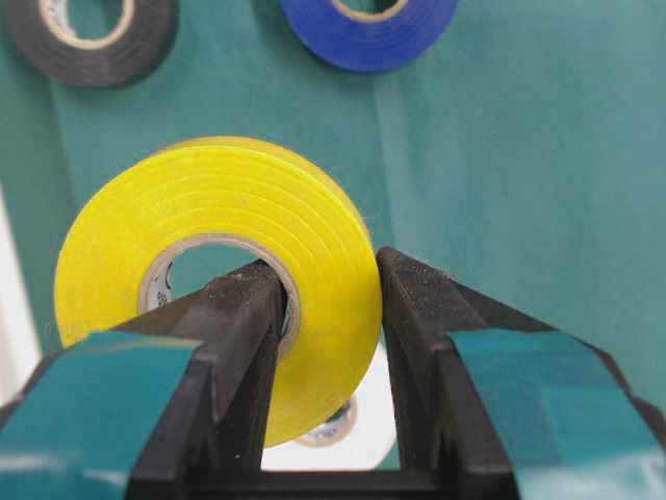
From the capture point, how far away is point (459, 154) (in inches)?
11.76

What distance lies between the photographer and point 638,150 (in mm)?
297

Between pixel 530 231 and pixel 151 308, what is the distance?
0.708 feet

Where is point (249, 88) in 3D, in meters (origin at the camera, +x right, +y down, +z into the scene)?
(-0.037, -0.072, 0.295)

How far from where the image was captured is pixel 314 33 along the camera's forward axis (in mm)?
273

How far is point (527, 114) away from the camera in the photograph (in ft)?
0.97

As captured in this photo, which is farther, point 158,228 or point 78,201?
point 78,201

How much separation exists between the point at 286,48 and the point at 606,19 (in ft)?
0.46

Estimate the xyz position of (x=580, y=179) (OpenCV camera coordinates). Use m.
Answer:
(0.112, -0.031, 0.300)

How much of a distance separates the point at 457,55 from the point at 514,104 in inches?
1.32

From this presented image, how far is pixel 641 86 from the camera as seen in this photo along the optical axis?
0.29 metres

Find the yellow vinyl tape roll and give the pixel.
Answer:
(224, 276)

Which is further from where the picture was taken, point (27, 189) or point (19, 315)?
point (27, 189)

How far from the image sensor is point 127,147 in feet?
0.98

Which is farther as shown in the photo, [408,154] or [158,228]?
[408,154]

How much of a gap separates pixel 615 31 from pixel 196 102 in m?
0.19

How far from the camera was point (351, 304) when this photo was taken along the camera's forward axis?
0.13 meters

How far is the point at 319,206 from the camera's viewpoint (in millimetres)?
120
